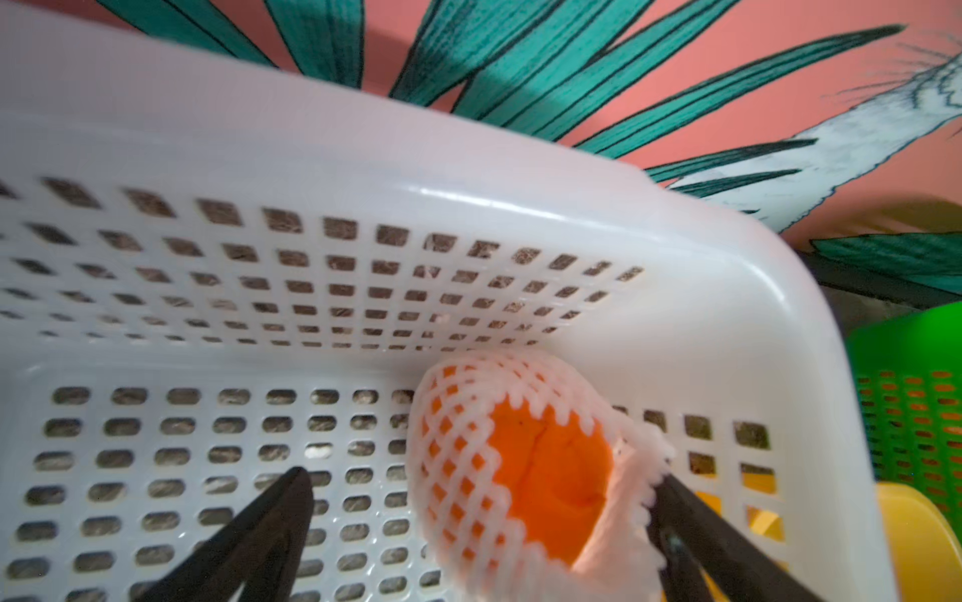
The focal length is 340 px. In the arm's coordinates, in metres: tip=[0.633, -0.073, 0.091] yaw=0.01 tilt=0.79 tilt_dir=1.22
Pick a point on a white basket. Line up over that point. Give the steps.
White basket: at (520, 208)
Spot straight below the gripper: (473, 482)
Offset right in the image ≈ -0.004 m
Offset up in the image ≈ 0.057 m
Image right, in the arm's axes = (cos(yaw), sin(yaw)) = (cos(0.01), sin(0.01)) = (1.000, 0.010)
Image up, in the arm's axes = (-sin(yaw), cos(yaw)) = (-0.010, 1.000)
Move = offset right · image right + offset up · image up = -0.004 · (1.000, 0.010) + 0.057 · (-0.010, 1.000) = (-0.005, 0.057) m
Target = tip + move = (0.633, -0.073) + (-0.005, 0.057) = (0.628, -0.016) m
Length of the move = √((-0.005)² + 0.057²) = 0.057 m
Lined up before the move (within 0.02 m)? 0.057 ≥ 0.02, so no
